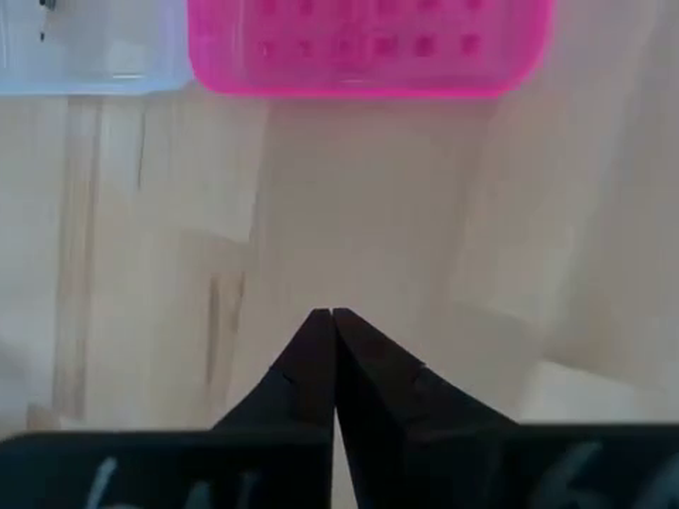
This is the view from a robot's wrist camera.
In this picture, how far from the camera is pixel 286,238 (mm)? No need to be exact. Don't use digits.
two hundred nineteen millimetres

I'd like the distance from the camera to pixel 514,95. Give it in mm. No need to be exact. Don't use digits.
one hundred eighty-seven millimetres

Work out which of pixel 575,410 and pixel 666,86 is closer to the camera.
pixel 666,86

How far does the camera sit from pixel 358,112 (mm)? No need to be exact. Don't use digits.
two hundred millimetres

Next: depth of pixel 122,335 minus depth of pixel 478,150. Give it in mm. No need to be exact. Don't use digits.
sixty millimetres

